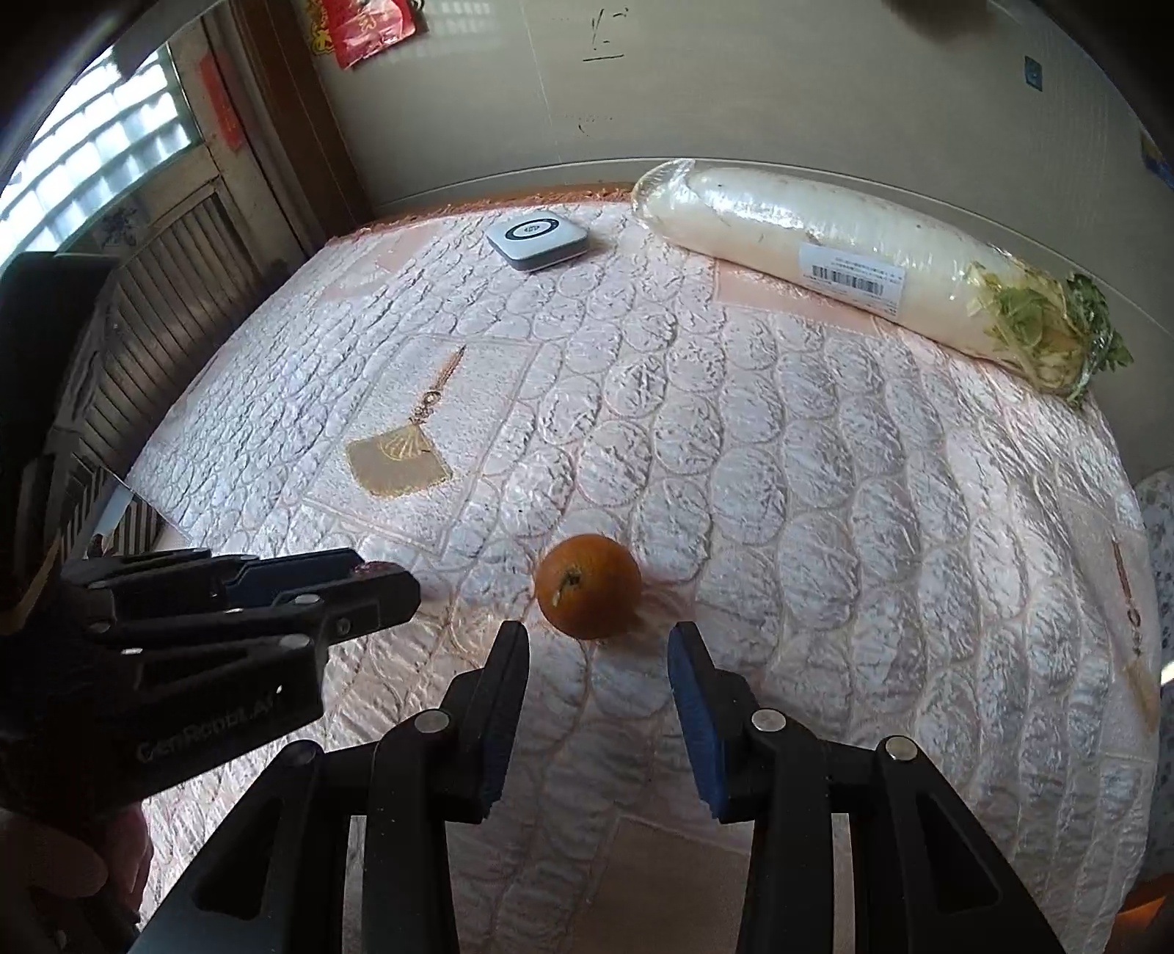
Prompt: I need the radish at the small orange near (588, 581). Do I move it left or right in the picture?
Response: left

Prompt: Is the small orange near (588, 581) narrow enough to go between the gripper's fingers at their full opening of 2.2in? Answer yes or no.
Response: Yes

Prompt: For moving the small orange near (588, 581) to the radish, state the direction in the image: up or down.
Response: up

